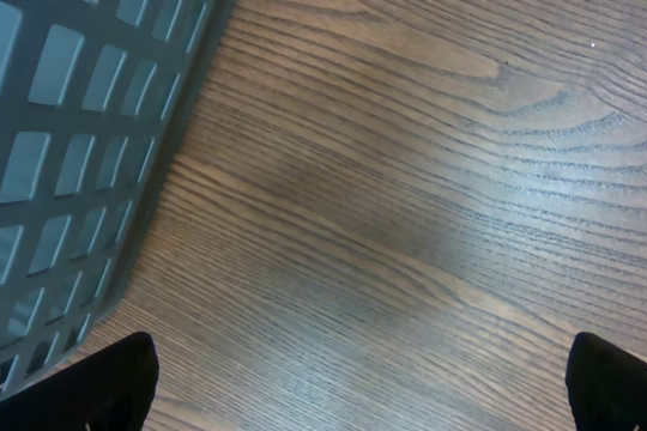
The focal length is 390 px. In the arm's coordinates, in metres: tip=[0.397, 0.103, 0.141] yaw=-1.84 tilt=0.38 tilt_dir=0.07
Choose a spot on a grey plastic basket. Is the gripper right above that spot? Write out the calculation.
Grey plastic basket: pixel (89, 66)
Spot straight below the gripper: (386, 248)
Gap right in the picture ≈ -0.102 m
Gap up in the picture ≈ 0.083 m
Picture right, in the arm's axes = (cos(yaw), sin(yaw)) = (cos(-1.84), sin(-1.84)) = (-0.266, -0.964)
Picture up, in the arm's axes = (-sin(yaw), cos(yaw)) = (0.964, -0.266)
Move = gap right × picture right + gap up × picture up = -0.102 × (-0.266, -0.964) + 0.083 × (0.964, -0.266) = (0.107, 0.076) m
Target = tip + move = (0.397, 0.103) + (0.107, 0.076) = (0.504, 0.179) m
Length of the move = √(0.107² + 0.076²) = 0.131 m
Lined up (within 0.02 m)? 0.131 ≥ 0.02, so no
